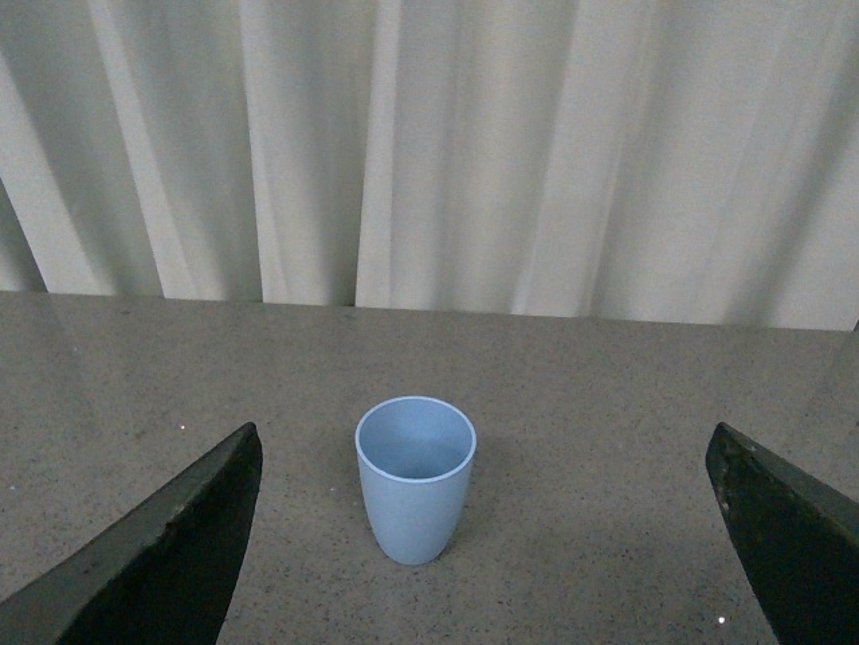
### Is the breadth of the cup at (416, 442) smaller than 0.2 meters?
Yes

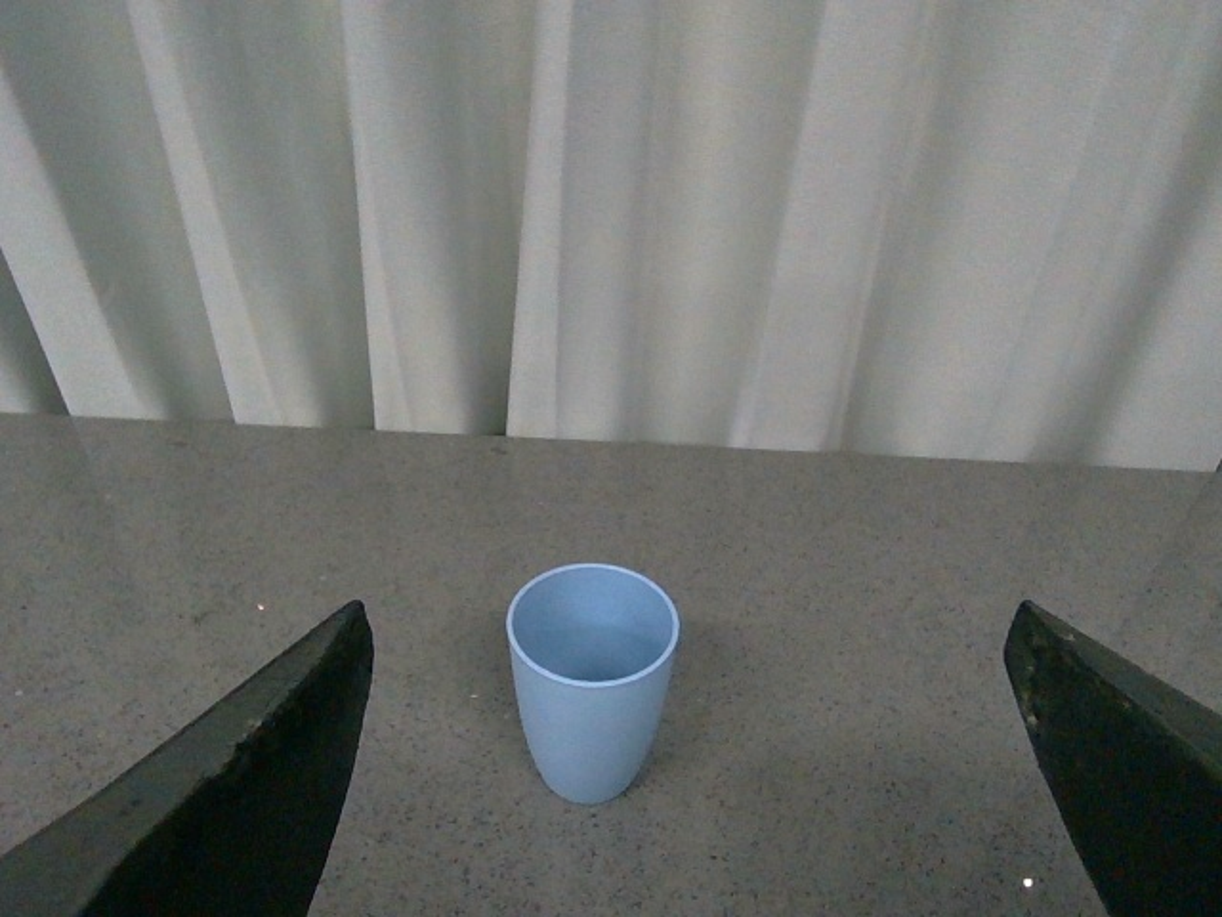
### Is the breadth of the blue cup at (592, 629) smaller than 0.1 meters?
Yes

